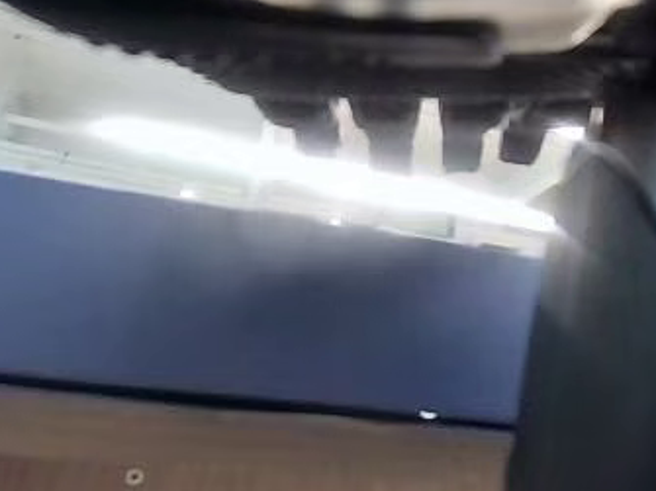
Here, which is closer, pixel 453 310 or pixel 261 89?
pixel 261 89

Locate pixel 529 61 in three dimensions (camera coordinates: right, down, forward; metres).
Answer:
(0.021, -0.019, 0.058)

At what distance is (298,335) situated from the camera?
0.412ft

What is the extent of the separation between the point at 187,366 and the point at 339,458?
5.0 centimetres

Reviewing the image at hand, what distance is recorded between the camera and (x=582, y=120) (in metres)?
0.067

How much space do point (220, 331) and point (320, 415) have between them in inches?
1.04

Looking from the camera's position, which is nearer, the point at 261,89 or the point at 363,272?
the point at 261,89

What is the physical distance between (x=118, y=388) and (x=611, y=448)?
8.6 centimetres

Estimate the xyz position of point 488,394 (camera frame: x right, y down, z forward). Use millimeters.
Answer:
(39, 36, 137)

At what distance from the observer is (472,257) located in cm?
14.4

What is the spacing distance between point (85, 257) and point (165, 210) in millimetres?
17

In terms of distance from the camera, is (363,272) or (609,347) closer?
(609,347)

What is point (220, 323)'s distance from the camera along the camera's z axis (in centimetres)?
12.5

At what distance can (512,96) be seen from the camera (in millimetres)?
64

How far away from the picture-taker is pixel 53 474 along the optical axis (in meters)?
0.364

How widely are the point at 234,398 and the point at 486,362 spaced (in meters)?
0.059

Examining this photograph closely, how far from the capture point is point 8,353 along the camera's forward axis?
0.386ft

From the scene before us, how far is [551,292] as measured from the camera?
71 mm

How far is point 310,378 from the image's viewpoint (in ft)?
0.395

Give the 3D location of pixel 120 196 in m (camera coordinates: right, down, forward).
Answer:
(-0.039, -0.009, 0.121)
